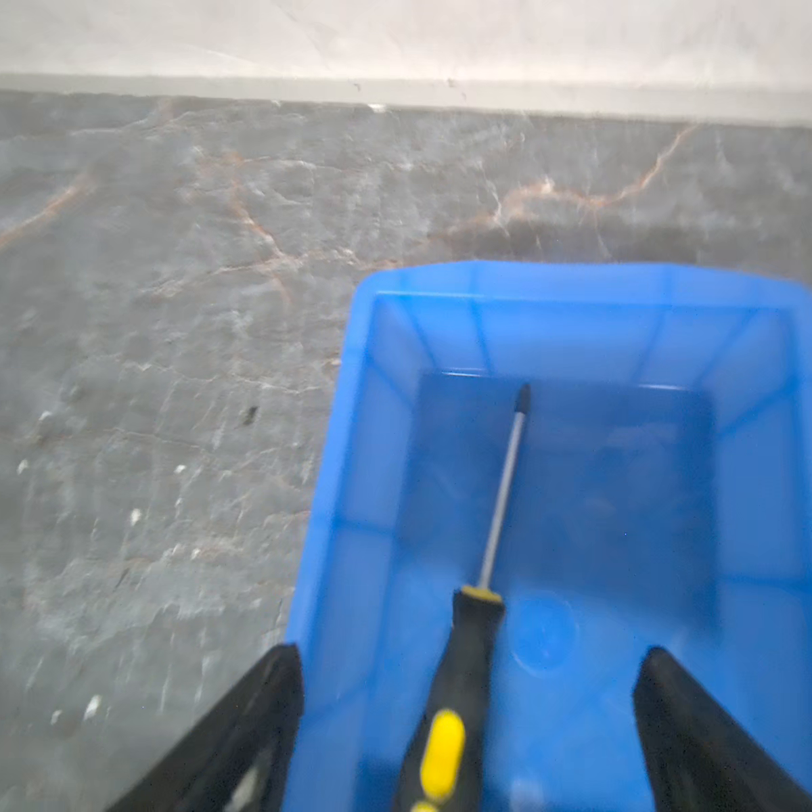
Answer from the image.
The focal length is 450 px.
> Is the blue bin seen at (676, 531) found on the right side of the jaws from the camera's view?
Yes
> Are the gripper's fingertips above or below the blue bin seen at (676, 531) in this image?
Below
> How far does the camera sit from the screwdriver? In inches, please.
5.2 inches
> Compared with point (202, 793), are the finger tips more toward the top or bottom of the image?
Top
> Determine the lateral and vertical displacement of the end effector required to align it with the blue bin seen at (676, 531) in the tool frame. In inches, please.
2.9 inches right, 0.9 inches down
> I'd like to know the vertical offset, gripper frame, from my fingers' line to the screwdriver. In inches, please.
2.3 inches down
